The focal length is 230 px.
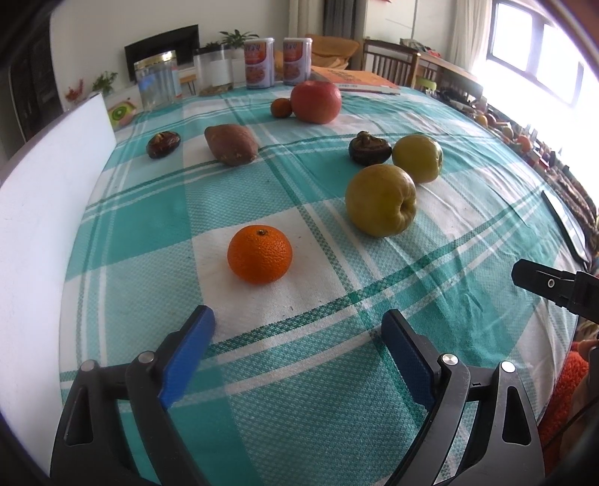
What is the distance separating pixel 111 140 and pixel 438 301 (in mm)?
443

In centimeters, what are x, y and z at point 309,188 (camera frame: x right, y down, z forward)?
(1.0, -4.8, 18.3)

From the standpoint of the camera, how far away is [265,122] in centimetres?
27.3

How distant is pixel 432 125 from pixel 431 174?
24.7 centimetres

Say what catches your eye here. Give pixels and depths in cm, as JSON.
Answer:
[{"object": "small tangerine", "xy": [280, 107], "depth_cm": 27.4}, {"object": "dark mushroom", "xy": [368, 148], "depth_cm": 19.9}, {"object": "sweet potato", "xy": [231, 144], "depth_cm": 18.0}, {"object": "mandarin", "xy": [260, 254], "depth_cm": 11.3}, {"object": "red apple", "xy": [316, 100], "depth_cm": 24.2}, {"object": "checked tablecloth", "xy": [300, 392], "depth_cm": 9.2}]

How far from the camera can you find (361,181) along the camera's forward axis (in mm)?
134

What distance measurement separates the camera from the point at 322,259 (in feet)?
0.457

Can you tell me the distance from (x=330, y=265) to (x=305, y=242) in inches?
0.92

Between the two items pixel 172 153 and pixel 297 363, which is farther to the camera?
pixel 172 153

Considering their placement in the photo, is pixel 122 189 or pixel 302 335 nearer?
pixel 302 335

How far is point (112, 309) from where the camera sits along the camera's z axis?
0.361 feet

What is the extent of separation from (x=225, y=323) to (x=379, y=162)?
0.633ft

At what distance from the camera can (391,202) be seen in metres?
0.127

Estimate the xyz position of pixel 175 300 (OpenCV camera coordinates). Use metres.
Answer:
(-0.070, 0.031, 0.119)

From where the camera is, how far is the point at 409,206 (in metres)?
0.134

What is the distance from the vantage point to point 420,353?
7.2 centimetres

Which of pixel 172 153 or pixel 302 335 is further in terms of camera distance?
pixel 172 153

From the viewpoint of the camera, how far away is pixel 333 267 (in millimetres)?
136
